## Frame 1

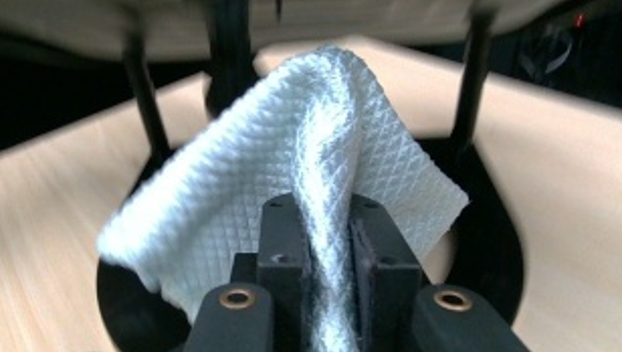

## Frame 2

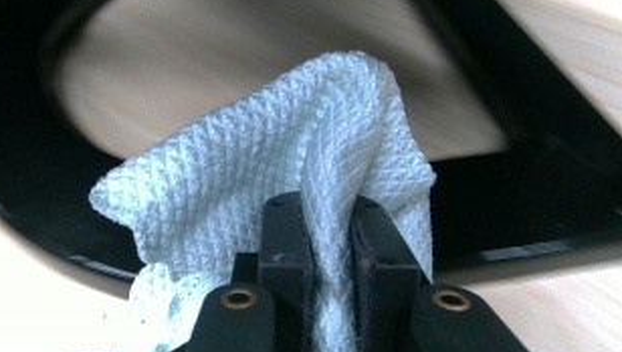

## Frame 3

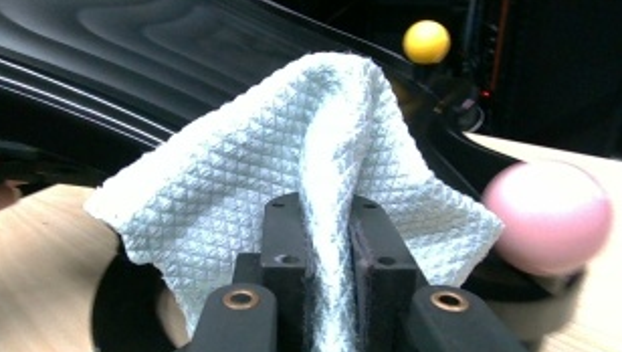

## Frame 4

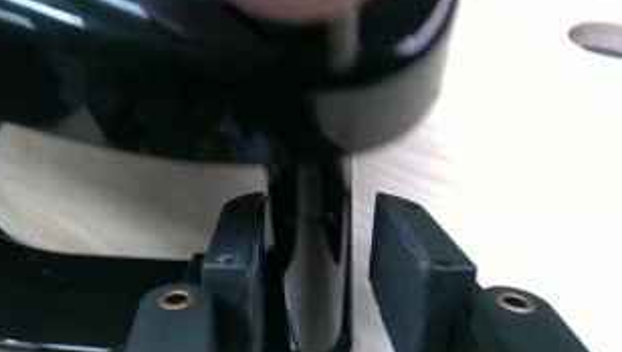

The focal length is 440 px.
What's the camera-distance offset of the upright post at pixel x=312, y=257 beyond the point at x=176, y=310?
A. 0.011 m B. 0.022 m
B
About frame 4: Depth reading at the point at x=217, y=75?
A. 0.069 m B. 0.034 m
A
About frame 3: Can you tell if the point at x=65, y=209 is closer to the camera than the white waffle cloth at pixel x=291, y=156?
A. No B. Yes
A
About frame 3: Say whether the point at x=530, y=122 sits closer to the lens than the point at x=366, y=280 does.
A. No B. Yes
A
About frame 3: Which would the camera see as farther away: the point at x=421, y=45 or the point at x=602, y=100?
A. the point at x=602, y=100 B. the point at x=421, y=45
A
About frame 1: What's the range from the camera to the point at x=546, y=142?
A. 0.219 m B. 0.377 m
B
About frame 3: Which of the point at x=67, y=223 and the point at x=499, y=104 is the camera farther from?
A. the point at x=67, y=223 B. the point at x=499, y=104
B
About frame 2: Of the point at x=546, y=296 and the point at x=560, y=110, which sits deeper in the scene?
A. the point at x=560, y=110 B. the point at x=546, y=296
A
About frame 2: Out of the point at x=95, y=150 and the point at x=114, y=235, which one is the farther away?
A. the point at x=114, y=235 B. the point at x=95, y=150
B
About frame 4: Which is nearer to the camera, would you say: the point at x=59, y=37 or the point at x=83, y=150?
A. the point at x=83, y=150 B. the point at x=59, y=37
B
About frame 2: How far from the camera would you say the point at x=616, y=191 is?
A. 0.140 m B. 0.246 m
A
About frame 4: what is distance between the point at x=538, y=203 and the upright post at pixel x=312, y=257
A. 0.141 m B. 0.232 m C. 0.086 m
A
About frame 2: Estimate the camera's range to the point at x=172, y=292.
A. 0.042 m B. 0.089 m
B
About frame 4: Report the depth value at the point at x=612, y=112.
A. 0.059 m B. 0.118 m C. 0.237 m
C
